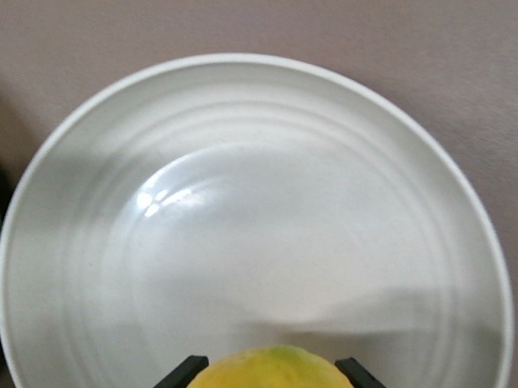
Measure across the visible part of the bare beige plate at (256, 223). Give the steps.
Real size ≈ 19.2 cm
Edges: (0, 241), (494, 234)
Apparent size = √((494 − 0)² + (241 − 234)²) = 494 px
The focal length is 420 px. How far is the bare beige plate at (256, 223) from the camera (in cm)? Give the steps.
Depth = focal length × real size / apparent size = 420 × 19.2 / 494 = 16.3 cm
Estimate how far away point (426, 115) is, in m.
0.161
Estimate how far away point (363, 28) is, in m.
0.160
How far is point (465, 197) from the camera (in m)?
0.148
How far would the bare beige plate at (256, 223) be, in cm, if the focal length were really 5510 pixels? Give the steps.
Depth = focal length × real size / apparent size = 5510 × 19.2 / 494 = 214.2 cm
